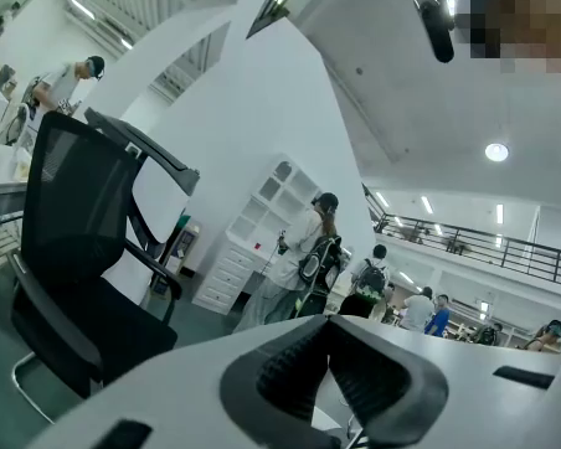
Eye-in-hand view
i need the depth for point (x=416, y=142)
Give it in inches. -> Approximately 184.9 in
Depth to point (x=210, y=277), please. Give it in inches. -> Approximately 69.4 in
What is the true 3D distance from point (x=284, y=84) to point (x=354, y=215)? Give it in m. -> Approximately 2.292 m
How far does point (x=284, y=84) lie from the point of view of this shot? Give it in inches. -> Approximately 84.8 in
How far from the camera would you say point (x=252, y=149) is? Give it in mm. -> Approximately 2194 mm
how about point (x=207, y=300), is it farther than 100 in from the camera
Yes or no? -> No
